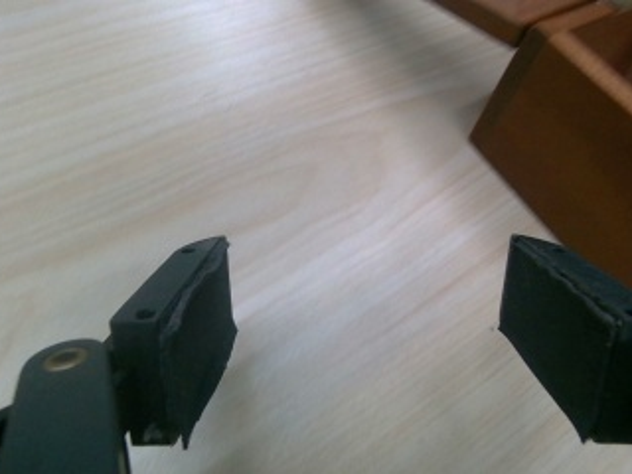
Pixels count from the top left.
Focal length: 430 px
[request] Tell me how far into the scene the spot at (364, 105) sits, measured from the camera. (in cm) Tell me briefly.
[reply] The spot at (364, 105) sits 17.3cm from the camera.
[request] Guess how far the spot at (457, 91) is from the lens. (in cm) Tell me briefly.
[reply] Measured from the camera, the spot at (457, 91) is 18.1cm away.
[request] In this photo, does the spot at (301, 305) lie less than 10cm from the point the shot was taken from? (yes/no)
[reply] no
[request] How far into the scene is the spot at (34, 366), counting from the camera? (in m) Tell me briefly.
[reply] From the viewpoint of this photo, the spot at (34, 366) is 0.060m away.
